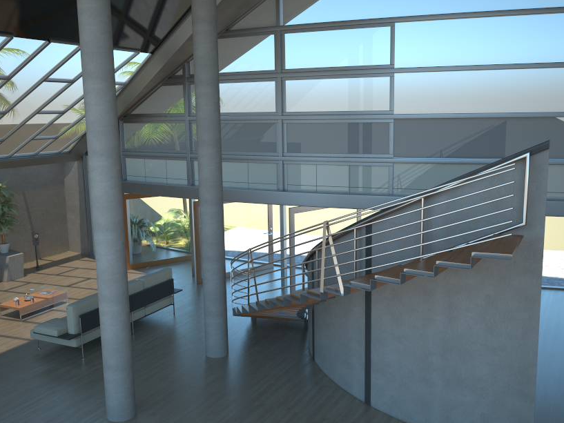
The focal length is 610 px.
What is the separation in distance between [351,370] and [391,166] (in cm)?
513

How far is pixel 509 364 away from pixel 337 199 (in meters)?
6.31

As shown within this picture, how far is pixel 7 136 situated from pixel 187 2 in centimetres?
522

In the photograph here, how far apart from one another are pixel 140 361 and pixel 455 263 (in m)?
6.05

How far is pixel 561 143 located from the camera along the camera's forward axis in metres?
11.4

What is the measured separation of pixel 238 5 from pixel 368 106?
3440 mm

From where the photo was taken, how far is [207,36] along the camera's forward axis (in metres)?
9.27

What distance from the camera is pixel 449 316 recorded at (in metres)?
7.21

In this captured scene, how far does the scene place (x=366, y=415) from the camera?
806cm

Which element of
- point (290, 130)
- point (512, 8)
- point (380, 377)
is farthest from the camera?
point (290, 130)

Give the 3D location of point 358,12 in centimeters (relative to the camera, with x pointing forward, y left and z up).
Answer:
(1225, -153, 397)

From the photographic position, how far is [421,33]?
38.8ft

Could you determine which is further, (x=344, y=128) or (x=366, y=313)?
(x=344, y=128)

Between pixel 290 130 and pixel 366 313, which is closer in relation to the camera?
pixel 366 313

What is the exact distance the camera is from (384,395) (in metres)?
8.06

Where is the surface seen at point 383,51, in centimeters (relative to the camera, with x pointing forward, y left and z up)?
(1216, -202, 318)

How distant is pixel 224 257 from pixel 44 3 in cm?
478

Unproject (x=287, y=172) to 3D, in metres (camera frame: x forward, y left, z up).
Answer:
(13.44, -0.12, 0.86)

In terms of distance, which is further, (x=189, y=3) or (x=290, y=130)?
(x=290, y=130)

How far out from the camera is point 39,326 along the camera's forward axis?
33.3 feet

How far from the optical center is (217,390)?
29.1 feet

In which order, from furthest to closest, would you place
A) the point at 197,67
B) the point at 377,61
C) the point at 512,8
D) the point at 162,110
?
1. the point at 162,110
2. the point at 377,61
3. the point at 512,8
4. the point at 197,67

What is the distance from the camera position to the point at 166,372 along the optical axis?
9.53 m
